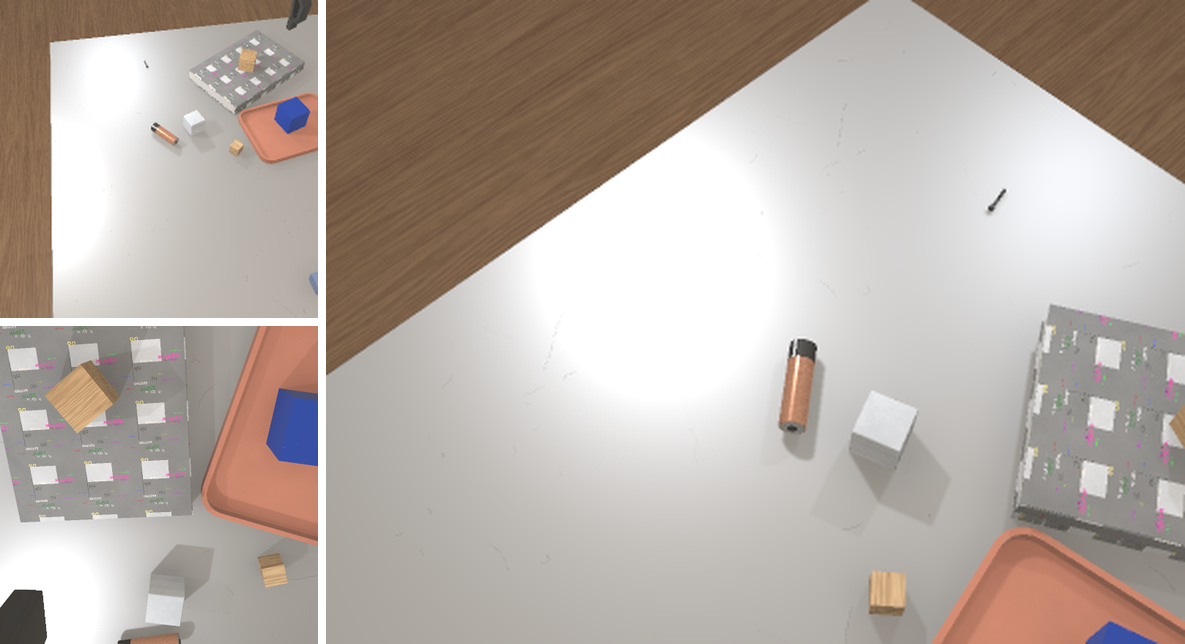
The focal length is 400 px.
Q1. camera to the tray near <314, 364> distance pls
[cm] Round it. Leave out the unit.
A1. 35

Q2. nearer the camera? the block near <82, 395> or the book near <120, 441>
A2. block

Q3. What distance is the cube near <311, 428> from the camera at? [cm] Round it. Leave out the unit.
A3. 32

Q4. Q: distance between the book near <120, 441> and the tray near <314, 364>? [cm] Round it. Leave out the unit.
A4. 18

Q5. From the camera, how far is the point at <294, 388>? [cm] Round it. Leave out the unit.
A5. 36

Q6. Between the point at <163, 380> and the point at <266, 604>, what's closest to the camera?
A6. point at <163, 380>

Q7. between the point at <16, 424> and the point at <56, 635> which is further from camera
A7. point at <56, 635>

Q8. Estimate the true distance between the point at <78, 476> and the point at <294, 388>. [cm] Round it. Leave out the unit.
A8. 21

